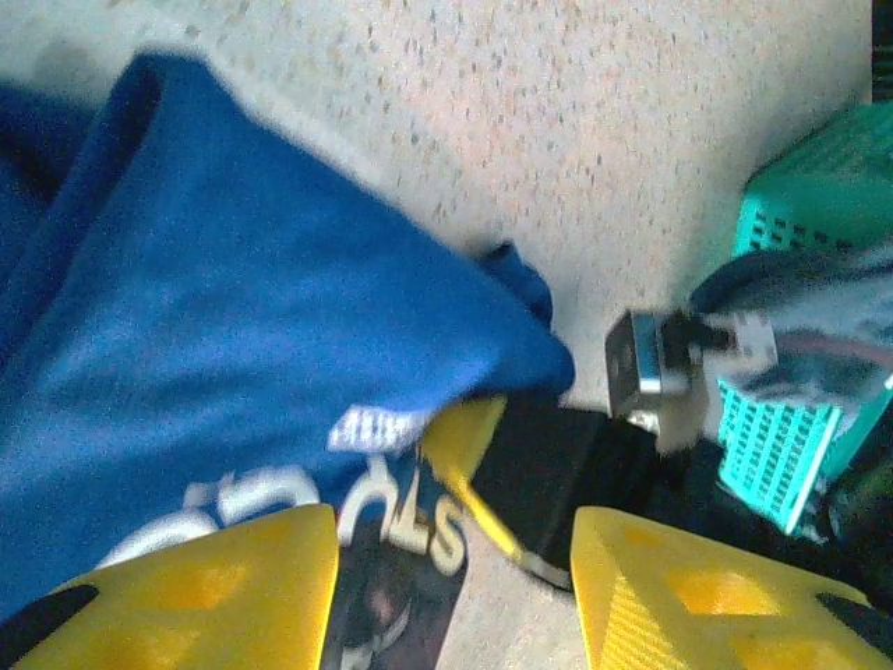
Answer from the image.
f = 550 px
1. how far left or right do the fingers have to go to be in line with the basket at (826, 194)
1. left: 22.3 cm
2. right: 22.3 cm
2
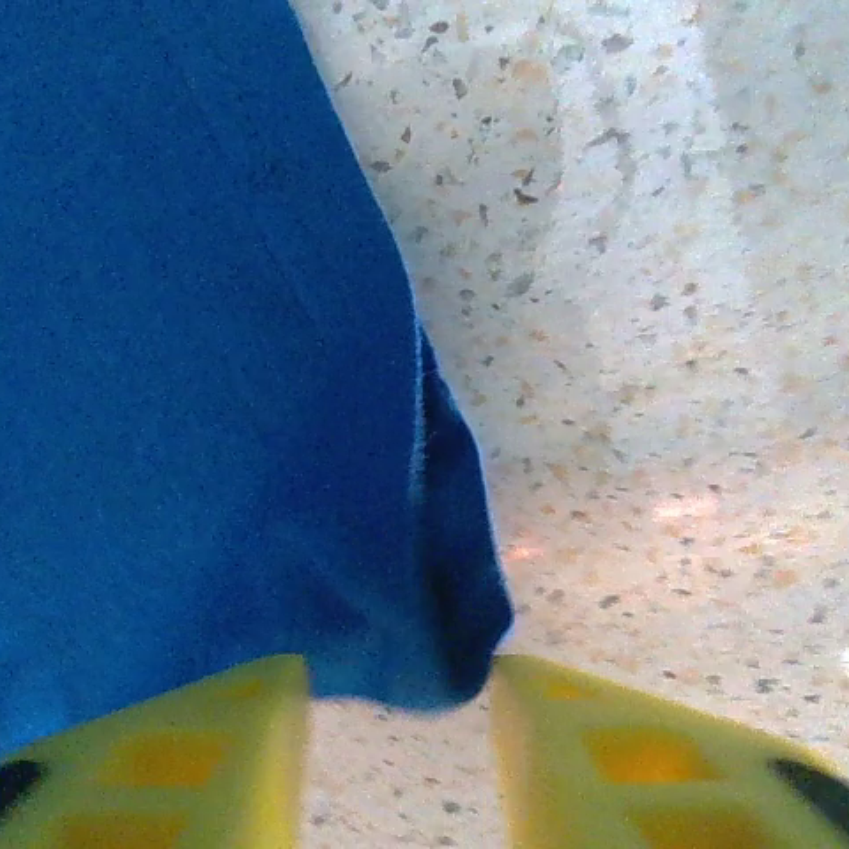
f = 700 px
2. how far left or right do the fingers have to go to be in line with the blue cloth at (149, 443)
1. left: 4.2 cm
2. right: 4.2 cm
1
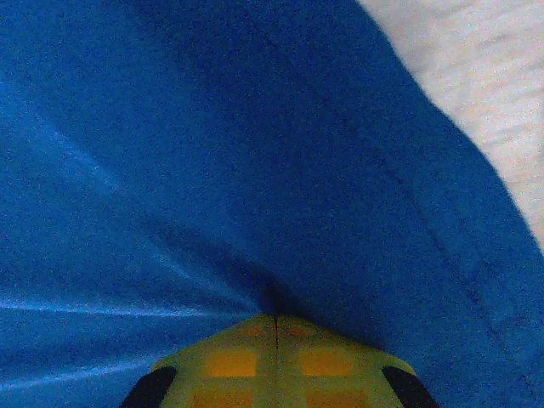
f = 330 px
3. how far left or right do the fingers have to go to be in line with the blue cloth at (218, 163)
Left: 1.5 cm.
